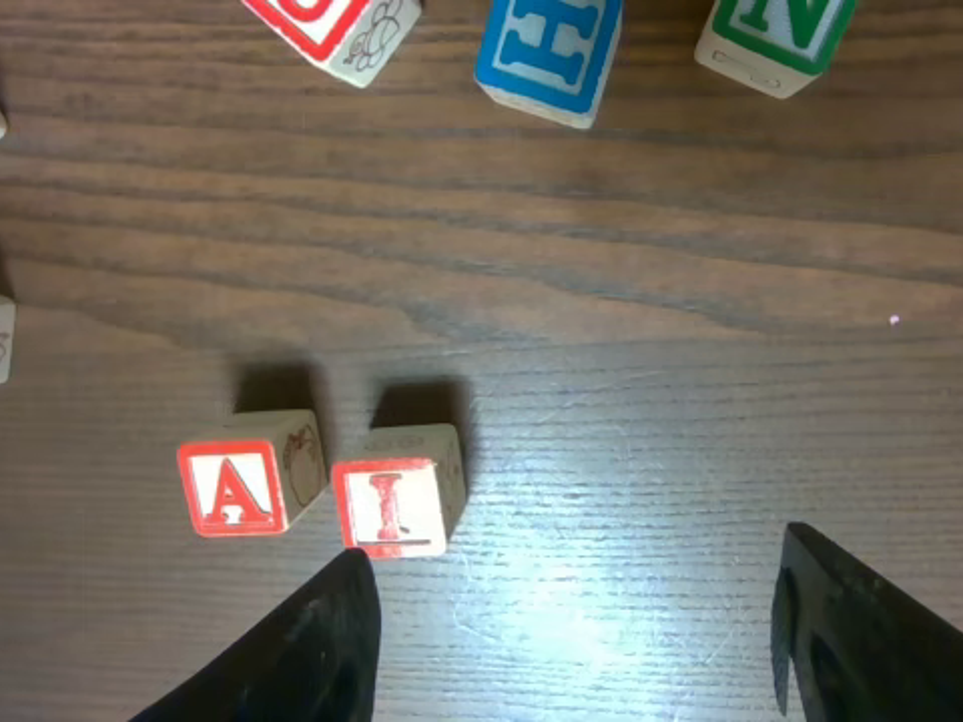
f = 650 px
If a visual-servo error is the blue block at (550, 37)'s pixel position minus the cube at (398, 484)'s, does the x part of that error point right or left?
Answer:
right
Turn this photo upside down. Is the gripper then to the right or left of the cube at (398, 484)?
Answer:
left
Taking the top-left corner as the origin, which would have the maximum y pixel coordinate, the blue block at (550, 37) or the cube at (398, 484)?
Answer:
the cube
